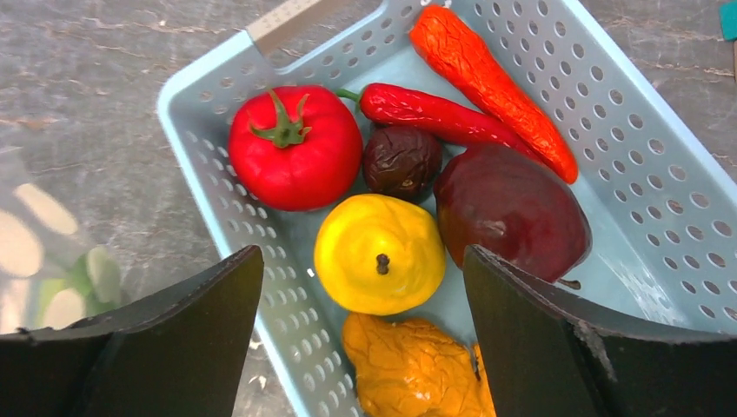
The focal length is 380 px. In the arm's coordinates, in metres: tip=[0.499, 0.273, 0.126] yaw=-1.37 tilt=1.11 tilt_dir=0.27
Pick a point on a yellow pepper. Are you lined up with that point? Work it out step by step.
Yellow pepper: at (380, 249)
Going straight down, the gripper lands at: (371, 258)
Offset right in the image ≈ 0.004 m
Offset up in the image ≈ 0.003 m
Image right, in the arm's axes = (cos(yaw), sin(yaw)) = (cos(-1.37), sin(-1.37)) = (0.199, -0.980)
Image up, in the arm's axes = (-sin(yaw), cos(yaw)) = (0.980, 0.199)
Move = offset right * image right + offset up * image up = 0.004 * (0.199, -0.980) + 0.003 * (0.980, 0.199) = (0.004, -0.003) m
New position = tip + move = (0.499, 0.273) + (0.004, -0.003) = (0.503, 0.270) m
Distance to move = sqrt(0.004^2 + (-0.003)^2) = 0.005 m
Lined up (within 0.02 m)? 0.005 < 0.02, so yes
